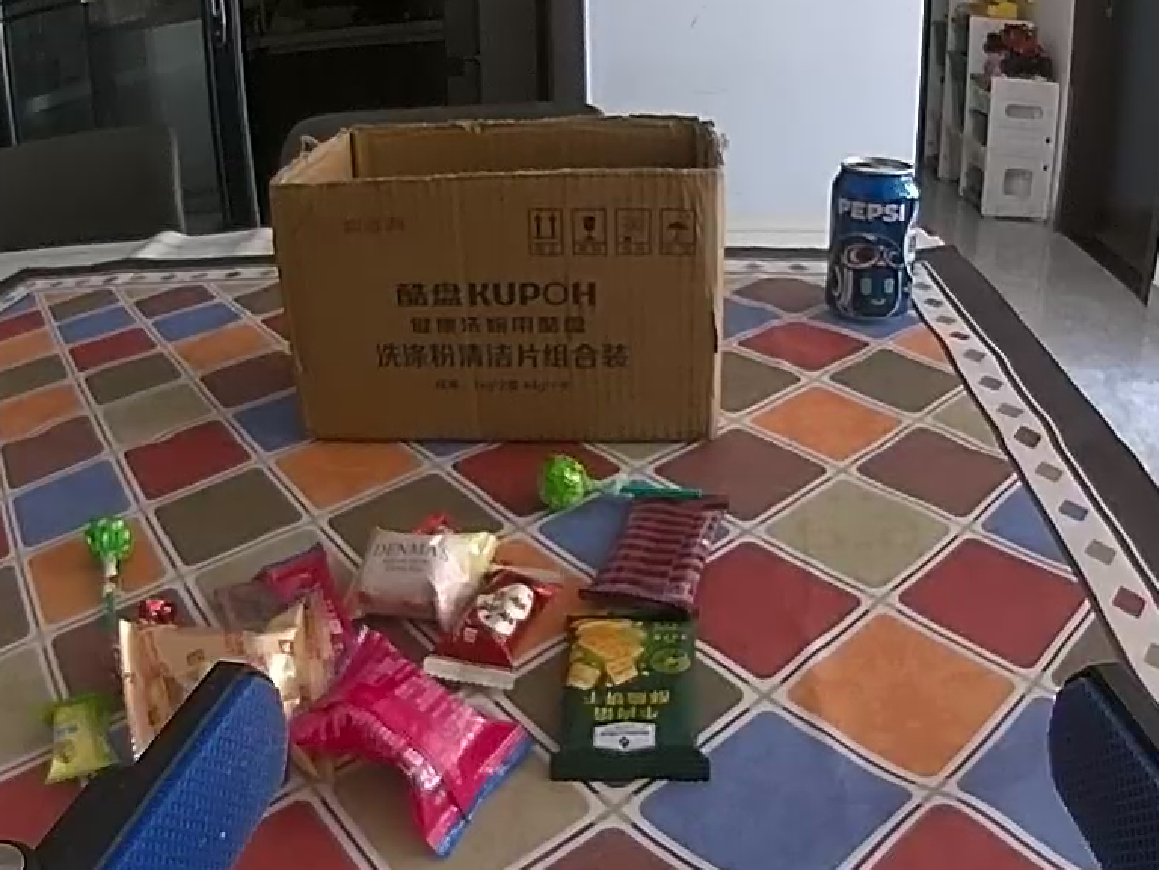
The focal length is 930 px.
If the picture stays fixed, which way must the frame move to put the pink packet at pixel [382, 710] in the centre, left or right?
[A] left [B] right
[A] left
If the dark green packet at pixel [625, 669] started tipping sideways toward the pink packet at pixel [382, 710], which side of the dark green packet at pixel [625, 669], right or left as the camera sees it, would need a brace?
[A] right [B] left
[B] left
